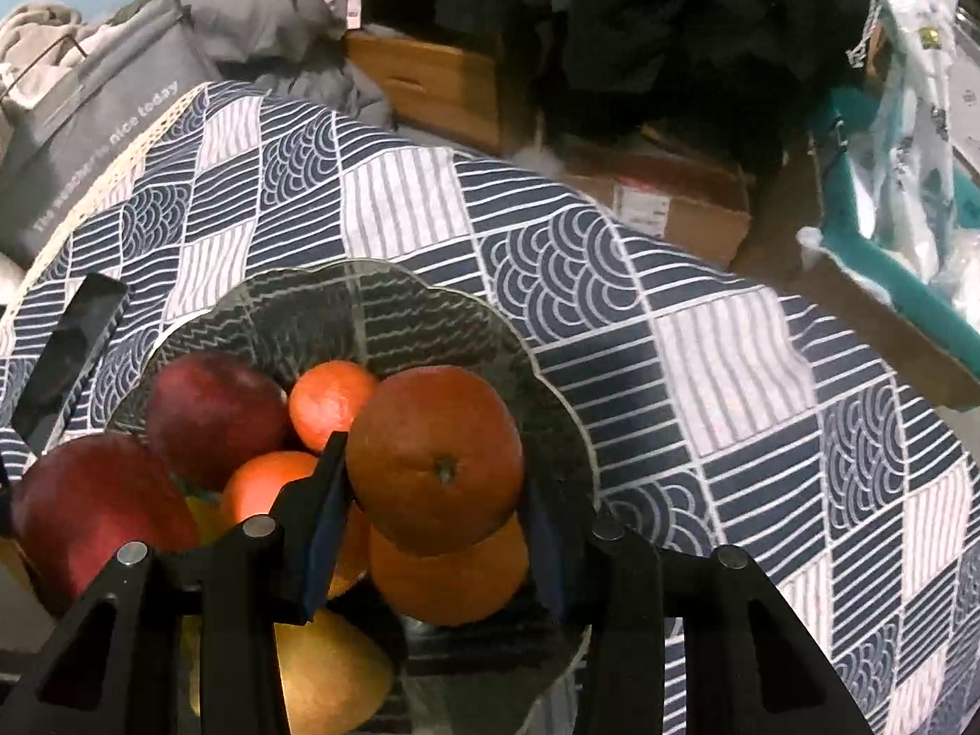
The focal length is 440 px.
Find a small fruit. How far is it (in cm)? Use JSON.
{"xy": [436, 467], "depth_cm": 8.7}
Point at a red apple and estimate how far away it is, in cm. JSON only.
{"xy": [216, 413], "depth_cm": 16.7}
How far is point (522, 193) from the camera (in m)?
0.237
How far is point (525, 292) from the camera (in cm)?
21.6
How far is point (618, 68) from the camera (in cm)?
33.3
